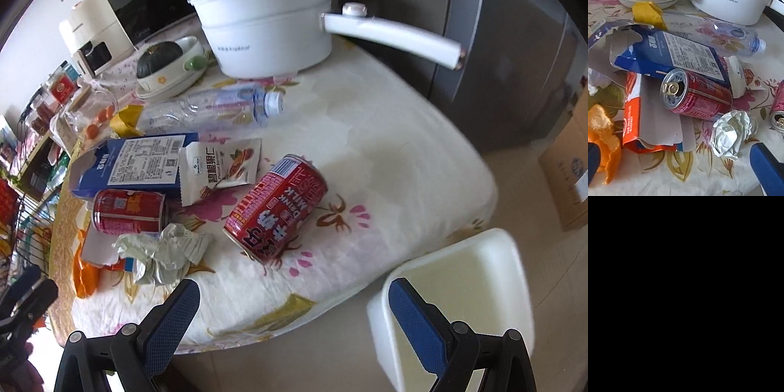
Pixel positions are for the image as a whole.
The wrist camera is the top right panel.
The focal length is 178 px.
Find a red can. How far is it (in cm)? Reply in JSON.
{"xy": [696, 97], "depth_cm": 18.7}
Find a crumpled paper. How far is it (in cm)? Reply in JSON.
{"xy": [730, 133], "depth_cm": 19.9}
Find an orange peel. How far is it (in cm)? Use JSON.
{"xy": [592, 135], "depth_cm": 18.7}
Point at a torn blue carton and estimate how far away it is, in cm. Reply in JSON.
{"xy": [671, 54], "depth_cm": 22.6}
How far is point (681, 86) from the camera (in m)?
0.190
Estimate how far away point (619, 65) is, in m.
0.191
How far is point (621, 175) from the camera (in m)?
0.192
